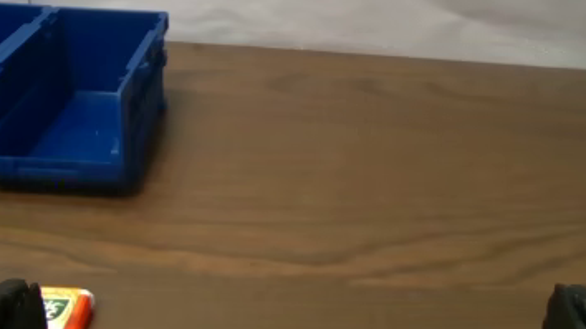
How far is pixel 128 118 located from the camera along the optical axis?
1.192ft

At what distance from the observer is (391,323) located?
311 mm

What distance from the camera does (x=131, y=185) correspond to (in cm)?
39.0

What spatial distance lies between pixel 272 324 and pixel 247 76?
30.8 cm

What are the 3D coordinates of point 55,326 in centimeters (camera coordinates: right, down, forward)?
(-11.7, 8.0, 27.5)

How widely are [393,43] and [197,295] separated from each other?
0.397 metres

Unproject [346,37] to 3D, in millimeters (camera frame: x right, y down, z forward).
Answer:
(61, -144, 603)

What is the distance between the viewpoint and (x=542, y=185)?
430 mm

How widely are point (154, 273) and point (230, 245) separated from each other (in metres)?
0.050

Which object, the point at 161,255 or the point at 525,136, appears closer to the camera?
the point at 161,255

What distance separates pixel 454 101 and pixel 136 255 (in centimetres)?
34.8

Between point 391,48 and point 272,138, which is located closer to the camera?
point 272,138

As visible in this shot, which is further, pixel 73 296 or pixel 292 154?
pixel 292 154

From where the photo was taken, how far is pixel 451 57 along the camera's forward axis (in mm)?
619

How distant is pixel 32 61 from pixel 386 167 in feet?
0.939

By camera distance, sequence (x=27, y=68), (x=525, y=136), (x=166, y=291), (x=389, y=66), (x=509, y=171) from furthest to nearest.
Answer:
(x=389, y=66)
(x=525, y=136)
(x=509, y=171)
(x=27, y=68)
(x=166, y=291)

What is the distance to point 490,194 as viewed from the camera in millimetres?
417

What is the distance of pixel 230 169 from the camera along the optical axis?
0.419 m

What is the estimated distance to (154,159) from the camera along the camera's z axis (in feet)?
1.386

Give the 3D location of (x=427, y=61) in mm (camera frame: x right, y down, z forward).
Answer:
(155, -118, 613)

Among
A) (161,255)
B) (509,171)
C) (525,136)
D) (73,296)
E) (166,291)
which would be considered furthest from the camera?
(525,136)

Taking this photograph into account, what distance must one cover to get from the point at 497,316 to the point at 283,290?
0.411 feet

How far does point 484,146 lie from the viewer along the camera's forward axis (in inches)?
18.63
